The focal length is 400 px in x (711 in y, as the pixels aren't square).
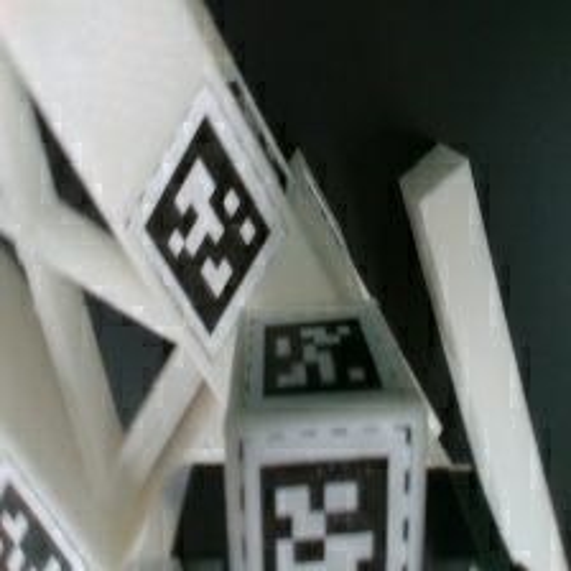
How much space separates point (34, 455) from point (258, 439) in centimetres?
9.2

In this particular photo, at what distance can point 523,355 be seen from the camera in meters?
0.205

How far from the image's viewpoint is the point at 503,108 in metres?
0.184

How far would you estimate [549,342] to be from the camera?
8.03 inches

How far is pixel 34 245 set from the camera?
11.1 centimetres

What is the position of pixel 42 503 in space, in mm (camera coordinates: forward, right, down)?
(118, -72, 37)

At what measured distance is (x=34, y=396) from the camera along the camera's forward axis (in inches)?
4.76

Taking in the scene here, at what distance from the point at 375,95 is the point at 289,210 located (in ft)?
0.330

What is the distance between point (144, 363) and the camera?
0.202 m

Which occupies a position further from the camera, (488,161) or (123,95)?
(488,161)

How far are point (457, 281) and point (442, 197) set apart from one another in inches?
0.83

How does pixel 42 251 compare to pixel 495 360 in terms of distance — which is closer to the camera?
pixel 42 251

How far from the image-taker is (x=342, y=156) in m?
0.186

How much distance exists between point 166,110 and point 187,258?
20 millimetres

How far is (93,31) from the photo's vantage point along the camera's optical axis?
3.58 inches

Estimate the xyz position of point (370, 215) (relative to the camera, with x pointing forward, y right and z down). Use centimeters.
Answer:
(19.1, 3.9, -1.7)

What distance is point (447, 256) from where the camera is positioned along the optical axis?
16.2cm

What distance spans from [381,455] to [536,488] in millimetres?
157

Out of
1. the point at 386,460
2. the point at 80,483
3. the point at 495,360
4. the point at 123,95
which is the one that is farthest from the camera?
the point at 495,360

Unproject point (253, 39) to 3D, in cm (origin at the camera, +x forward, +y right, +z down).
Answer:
(17.7, -1.6, -6.0)

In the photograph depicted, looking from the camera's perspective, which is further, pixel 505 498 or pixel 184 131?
pixel 505 498

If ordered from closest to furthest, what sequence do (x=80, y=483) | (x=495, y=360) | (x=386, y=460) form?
(x=386, y=460)
(x=80, y=483)
(x=495, y=360)
